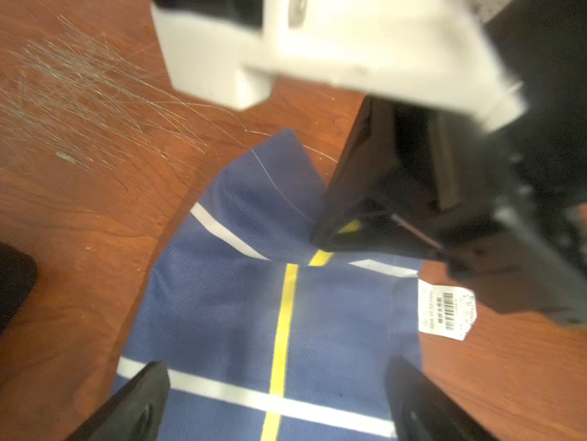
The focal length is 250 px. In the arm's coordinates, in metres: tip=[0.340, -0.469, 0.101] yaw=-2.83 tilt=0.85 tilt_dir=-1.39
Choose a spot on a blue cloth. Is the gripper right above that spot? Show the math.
Blue cloth: at (204, 325)
Spot straight below the gripper: (263, 344)
Gap right in the image ≈ -0.041 m
Gap up in the image ≈ 0.012 m
Image right, in the arm's axes = (cos(yaw), sin(yaw)) = (cos(-2.83), sin(-2.83)) = (-0.952, -0.307)
Image up, in the arm's axes = (-sin(yaw), cos(yaw)) = (0.307, -0.952)
Move = gap right × image right + gap up × image up = -0.041 × (-0.952, -0.307) + 0.012 × (0.307, -0.952) = (0.043, 0.001) m
Target = tip + move = (0.340, -0.469) + (0.043, 0.001) = (0.383, -0.468) m
Distance to move = √(0.043² + 0.001²) = 0.043 m
Lined up (within 0.02 m)? 0.043 ≥ 0.02, so no
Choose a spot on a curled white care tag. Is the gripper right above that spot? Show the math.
Curled white care tag: at (447, 304)
Spot straight below the gripper: (263, 344)
Gap right in the image ≈ 0.151 m
Gap up in the image ≈ 0.026 m
Image right, in the arm's axes = (cos(yaw), sin(yaw)) = (cos(-2.83), sin(-2.83)) = (-0.952, -0.307)
Image up, in the arm's axes = (-sin(yaw), cos(yaw)) = (0.307, -0.952)
Move = gap right × image right + gap up × image up = 0.151 × (-0.952, -0.307) + 0.026 × (0.307, -0.952) = (-0.136, -0.071) m
Target = tip + move = (0.340, -0.469) + (-0.136, -0.071) = (0.204, -0.540) m
Distance to move = √((-0.136)² + (-0.071)²) = 0.153 m
Lined up (within 0.02 m)? 0.153 ≥ 0.02, so no
